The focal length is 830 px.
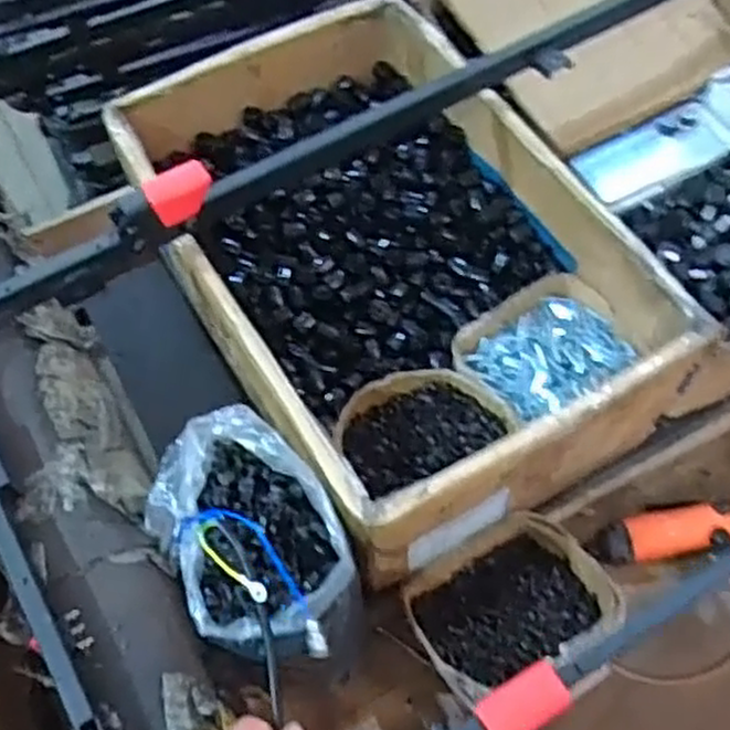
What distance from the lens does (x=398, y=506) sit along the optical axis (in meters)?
0.62

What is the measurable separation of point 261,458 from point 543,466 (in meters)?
0.24

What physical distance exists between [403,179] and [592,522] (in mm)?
412

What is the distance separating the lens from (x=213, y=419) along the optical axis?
67.0 cm

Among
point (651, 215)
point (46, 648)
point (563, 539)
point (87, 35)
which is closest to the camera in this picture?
point (46, 648)

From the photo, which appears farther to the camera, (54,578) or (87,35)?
(87,35)

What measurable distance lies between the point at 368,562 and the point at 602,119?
555mm

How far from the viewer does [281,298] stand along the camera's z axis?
85.6 centimetres

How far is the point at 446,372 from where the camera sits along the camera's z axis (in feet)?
2.63

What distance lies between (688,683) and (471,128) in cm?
99.4

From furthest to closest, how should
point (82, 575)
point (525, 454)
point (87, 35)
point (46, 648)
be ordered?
point (87, 35) > point (525, 454) > point (82, 575) > point (46, 648)

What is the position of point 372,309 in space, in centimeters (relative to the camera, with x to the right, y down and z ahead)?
(0.8, -5.7, 87.8)

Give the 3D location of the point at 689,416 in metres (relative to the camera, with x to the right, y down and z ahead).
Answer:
(0.328, 0.053, 0.850)

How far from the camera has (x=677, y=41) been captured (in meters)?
0.97

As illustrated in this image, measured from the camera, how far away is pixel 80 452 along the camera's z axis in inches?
25.34

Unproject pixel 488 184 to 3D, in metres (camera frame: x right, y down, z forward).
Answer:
(0.129, -0.188, 0.889)

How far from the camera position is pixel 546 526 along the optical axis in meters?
0.75

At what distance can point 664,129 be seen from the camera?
94.8 centimetres

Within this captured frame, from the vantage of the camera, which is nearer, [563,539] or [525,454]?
[525,454]

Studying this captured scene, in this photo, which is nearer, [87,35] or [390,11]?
[390,11]

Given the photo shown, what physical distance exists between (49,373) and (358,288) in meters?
0.36

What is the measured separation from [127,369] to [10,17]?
0.73 meters

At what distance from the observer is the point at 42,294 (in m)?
0.69
